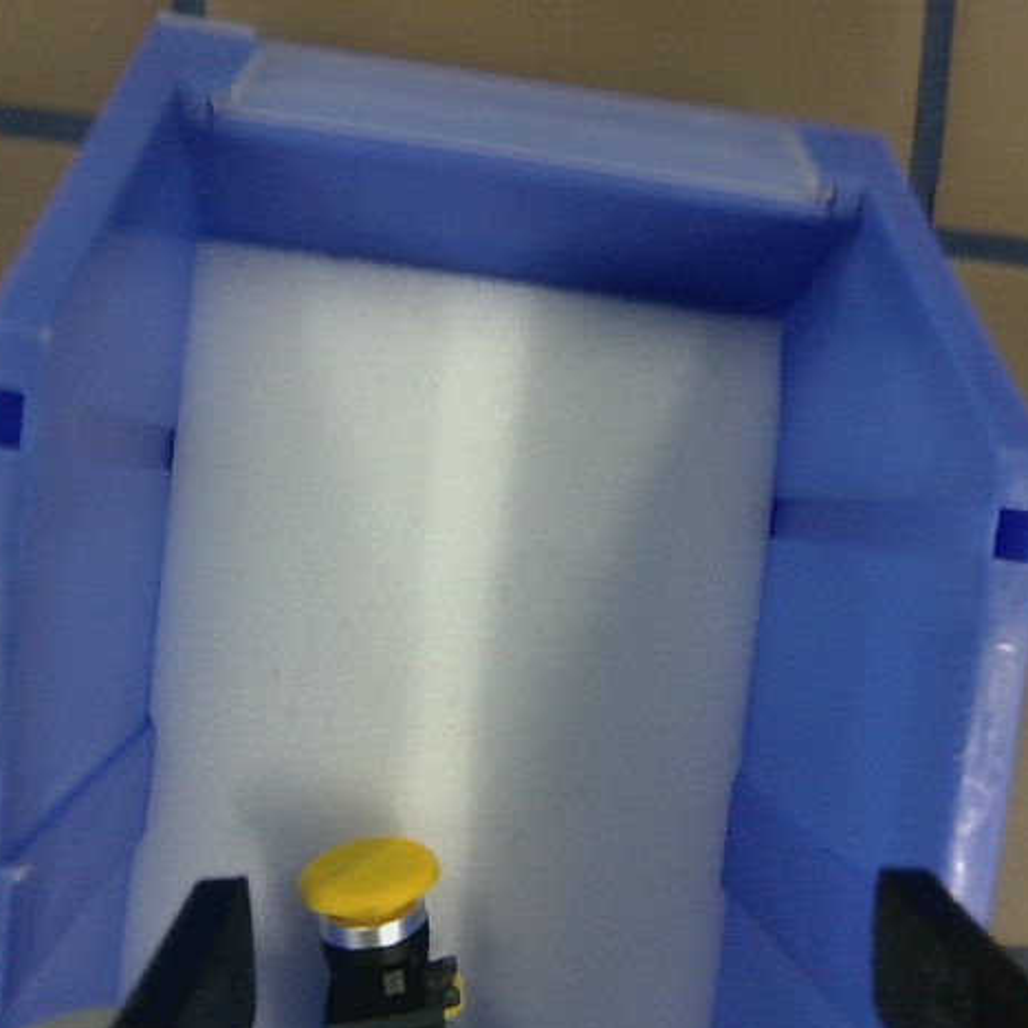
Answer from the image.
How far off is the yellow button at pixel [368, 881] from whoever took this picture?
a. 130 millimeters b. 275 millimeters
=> b
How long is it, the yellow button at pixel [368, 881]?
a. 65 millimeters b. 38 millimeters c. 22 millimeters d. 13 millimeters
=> b
